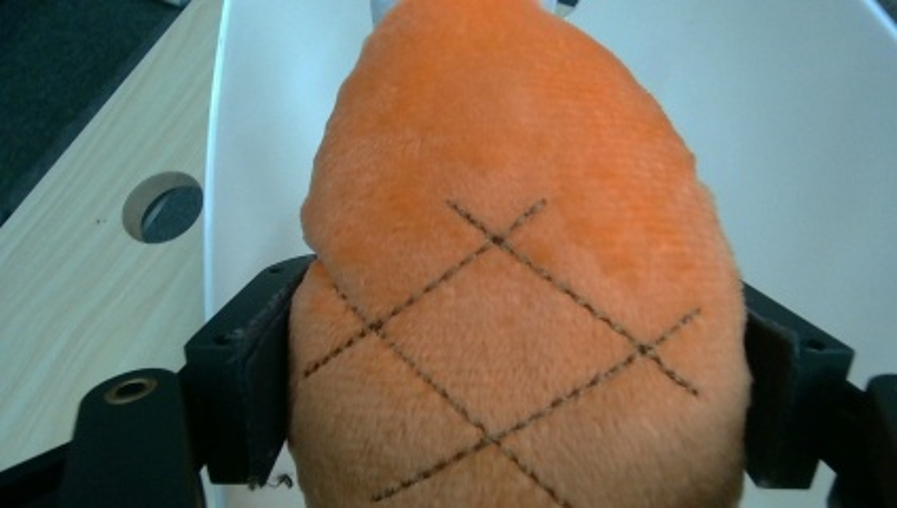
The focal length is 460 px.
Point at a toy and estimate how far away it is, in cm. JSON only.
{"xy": [508, 286], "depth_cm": 6.1}
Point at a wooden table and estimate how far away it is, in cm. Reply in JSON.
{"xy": [72, 286], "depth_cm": 26.2}
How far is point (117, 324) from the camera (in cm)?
25.3
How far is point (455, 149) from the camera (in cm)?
6.5
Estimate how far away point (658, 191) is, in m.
0.064
